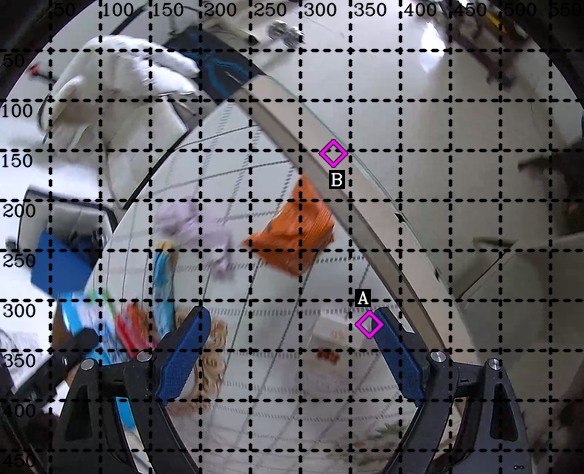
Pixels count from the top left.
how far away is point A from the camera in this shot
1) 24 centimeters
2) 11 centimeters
1
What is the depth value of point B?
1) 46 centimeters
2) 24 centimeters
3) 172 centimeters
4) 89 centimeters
2
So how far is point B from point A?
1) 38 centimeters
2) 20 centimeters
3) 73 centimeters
2
